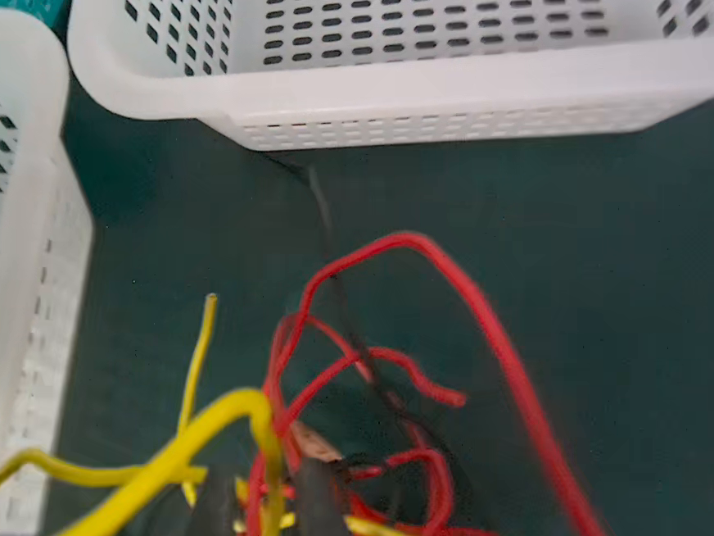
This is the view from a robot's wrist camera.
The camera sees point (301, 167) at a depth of 26.9cm.
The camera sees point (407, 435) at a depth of 23.6cm.
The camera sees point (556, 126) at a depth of 24.4cm.
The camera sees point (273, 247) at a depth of 25.9cm.
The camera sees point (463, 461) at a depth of 23.3cm.
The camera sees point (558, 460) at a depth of 22.7cm.
